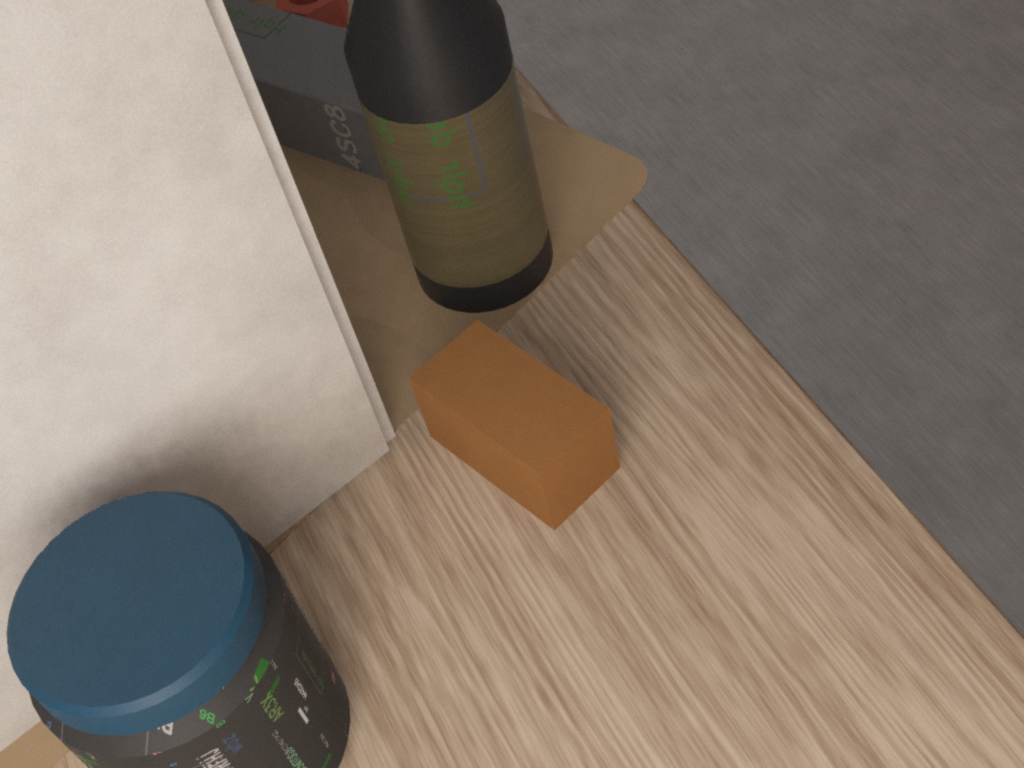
From the camera's point of view, is the jar seen at <173, 644> more than 10 cm away? Reply YES or NO. YES.
dist point <606, 441> to the block seen at <517, 423>, in cm? A rough figure will do. Just the number. 3
Quick one: depth of the block seen at <517, 423>, in cm? A rough figure will do. Just the number. 45
am i right that point <544, 197> is further from camera than point <934, 240>
Reply YES or NO. NO.
How far does the camera sit from point <547, 434>, in cm? A rough figure will do. Just the number. 45
the depth at point <312, 306>, in cm? A rough figure will do. Just the number. 43
Estimate depth: point <627, 440>. Answer in cm. A rough figure will do. Just the number. 49
Find the depth of point <382, 148>. Answer in cm. A rough figure will do. Just the number. 48
